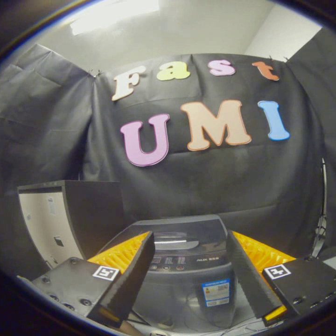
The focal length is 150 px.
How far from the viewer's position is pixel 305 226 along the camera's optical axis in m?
0.599

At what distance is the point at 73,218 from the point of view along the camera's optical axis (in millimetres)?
340

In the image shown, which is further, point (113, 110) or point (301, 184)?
point (113, 110)

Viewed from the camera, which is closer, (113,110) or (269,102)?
(269,102)

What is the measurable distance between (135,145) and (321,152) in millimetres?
1193

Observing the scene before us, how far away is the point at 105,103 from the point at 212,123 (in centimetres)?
79.6

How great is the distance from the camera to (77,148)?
888 millimetres

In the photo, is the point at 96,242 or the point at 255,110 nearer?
the point at 96,242

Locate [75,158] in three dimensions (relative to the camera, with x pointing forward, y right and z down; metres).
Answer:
(0.869, -0.616, -0.077)

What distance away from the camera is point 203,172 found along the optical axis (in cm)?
75.8

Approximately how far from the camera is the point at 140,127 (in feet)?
2.839

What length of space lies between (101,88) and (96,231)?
120.2 cm

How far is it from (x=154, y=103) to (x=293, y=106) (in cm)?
89.0

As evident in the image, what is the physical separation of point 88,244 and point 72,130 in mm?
836

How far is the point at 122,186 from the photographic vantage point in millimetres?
880

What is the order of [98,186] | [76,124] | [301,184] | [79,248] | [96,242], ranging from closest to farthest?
[79,248], [96,242], [98,186], [301,184], [76,124]

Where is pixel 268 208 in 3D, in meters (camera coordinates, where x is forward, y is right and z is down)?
(0.672, 0.534, 0.255)

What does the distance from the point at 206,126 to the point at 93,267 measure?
799 millimetres

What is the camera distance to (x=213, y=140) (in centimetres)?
74.4

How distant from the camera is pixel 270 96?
2.300 feet

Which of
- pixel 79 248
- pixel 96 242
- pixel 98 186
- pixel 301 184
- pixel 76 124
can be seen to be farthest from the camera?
pixel 76 124

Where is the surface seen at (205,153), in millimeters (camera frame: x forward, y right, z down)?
(763, 188, -85)

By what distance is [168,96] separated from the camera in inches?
33.35
